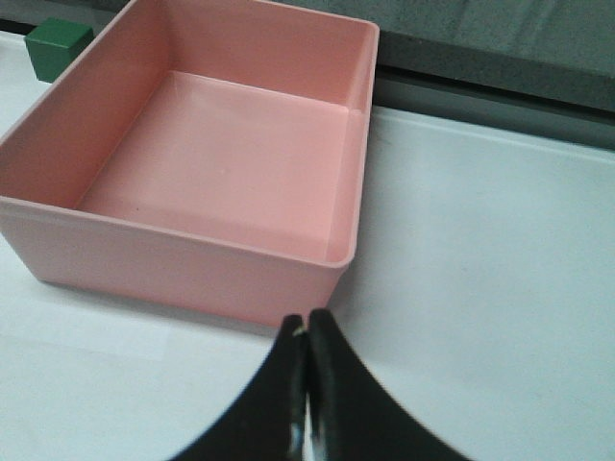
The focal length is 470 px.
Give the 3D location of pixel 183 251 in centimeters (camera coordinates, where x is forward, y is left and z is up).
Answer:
(29.2, 7.5, -2.0)

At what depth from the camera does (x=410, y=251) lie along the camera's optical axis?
43.1 cm

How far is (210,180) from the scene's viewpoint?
44.9cm

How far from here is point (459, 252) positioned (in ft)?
1.438

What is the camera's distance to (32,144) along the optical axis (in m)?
0.336

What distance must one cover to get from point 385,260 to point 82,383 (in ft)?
0.829

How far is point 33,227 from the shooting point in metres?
0.297

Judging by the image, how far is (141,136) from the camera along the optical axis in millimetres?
475

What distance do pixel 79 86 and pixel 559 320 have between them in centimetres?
43.9

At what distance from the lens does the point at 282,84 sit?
55.0 cm

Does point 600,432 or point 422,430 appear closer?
point 422,430

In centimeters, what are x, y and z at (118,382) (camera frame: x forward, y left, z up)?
(31.8, 12.4, -10.9)

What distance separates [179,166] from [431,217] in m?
0.250

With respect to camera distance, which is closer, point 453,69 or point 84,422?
point 84,422

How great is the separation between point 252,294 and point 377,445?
0.264 m

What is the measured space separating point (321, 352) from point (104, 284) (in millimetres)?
294

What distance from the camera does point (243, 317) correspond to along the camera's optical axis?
0.352m

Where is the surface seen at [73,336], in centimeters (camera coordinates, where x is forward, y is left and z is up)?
(33.4, 16.2, -8.2)

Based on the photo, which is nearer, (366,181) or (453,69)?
(366,181)

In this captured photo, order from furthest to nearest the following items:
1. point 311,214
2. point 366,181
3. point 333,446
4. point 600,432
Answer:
point 366,181 > point 311,214 > point 600,432 > point 333,446

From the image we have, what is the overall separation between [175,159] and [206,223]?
86 millimetres

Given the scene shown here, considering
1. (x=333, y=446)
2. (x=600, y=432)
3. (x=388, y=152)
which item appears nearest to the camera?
(x=333, y=446)

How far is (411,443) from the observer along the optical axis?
6.3 cm
